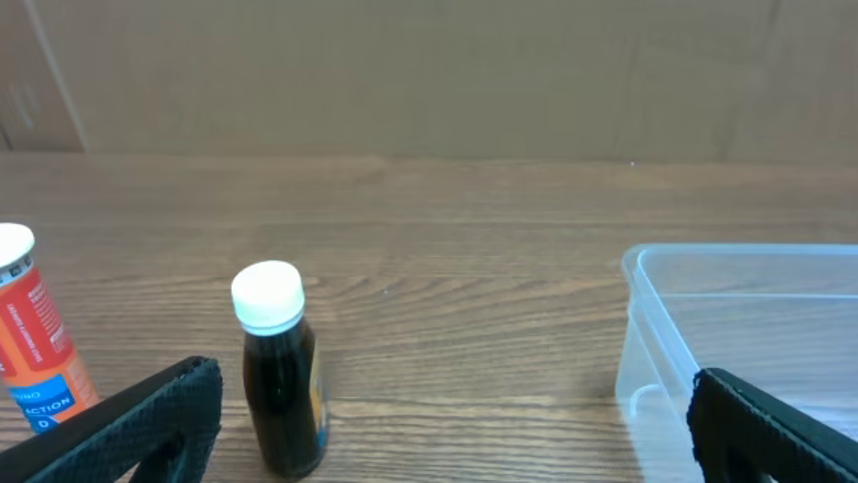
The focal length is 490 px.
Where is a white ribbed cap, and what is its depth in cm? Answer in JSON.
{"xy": [265, 286], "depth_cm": 21.5}
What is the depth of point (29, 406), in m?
0.22
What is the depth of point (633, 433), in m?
0.28
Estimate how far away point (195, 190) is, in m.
0.53
